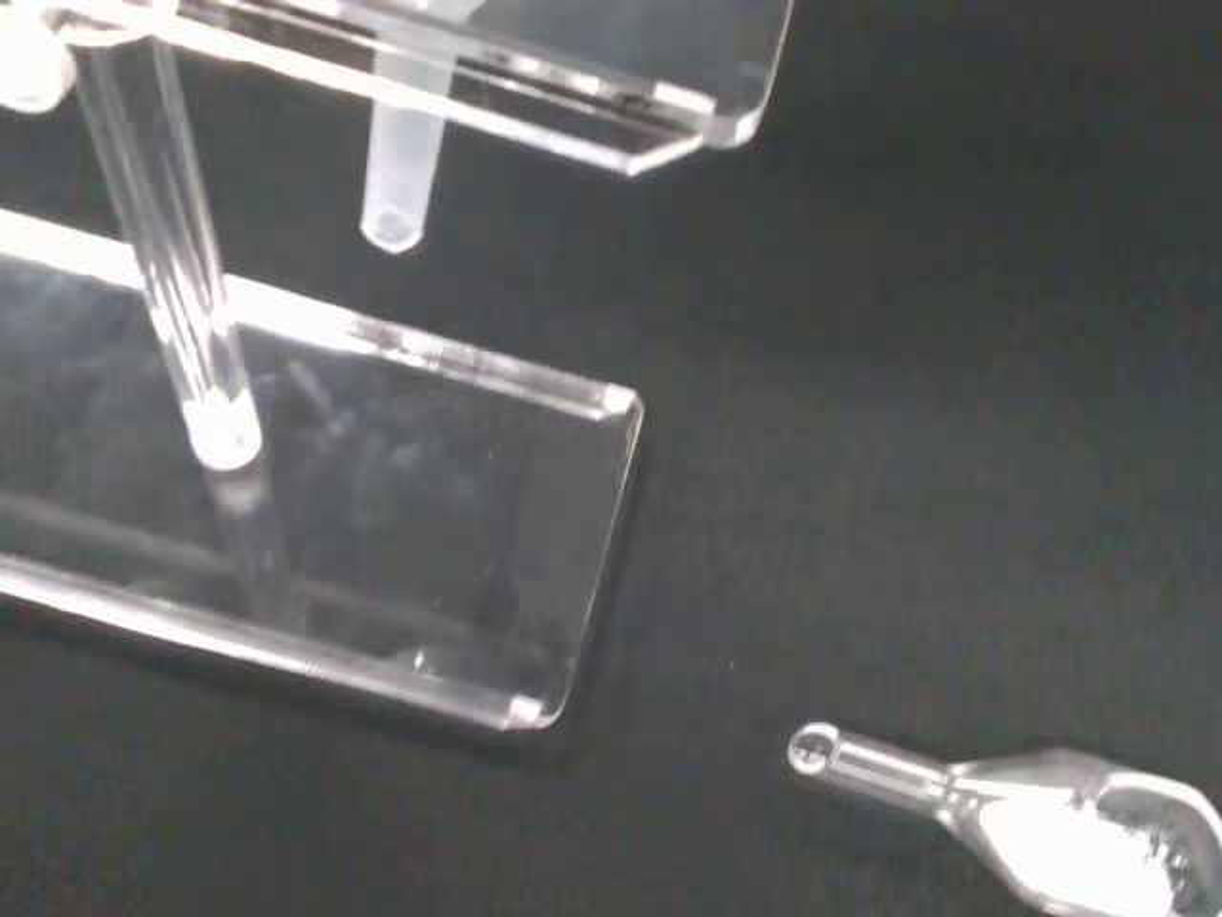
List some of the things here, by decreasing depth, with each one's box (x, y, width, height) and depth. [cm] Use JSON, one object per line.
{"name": "clear acrylic rack", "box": [0, 0, 790, 730], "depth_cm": 30.2}
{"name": "clear glass tube", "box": [78, 40, 184, 432], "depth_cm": 19.9}

